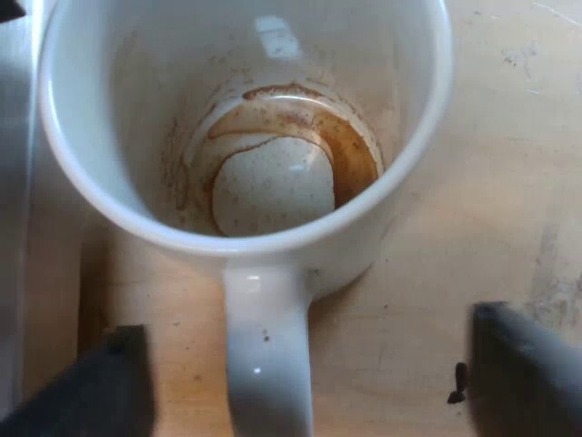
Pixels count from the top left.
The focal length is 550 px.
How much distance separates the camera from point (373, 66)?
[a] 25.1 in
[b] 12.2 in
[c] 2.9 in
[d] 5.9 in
d
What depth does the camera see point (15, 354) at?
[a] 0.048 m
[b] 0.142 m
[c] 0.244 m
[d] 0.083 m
b
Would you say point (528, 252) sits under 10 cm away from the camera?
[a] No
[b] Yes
a
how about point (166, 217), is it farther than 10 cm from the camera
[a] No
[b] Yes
b
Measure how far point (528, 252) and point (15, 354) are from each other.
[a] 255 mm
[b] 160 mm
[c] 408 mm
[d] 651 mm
b
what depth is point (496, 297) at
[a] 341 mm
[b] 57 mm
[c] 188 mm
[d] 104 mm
c
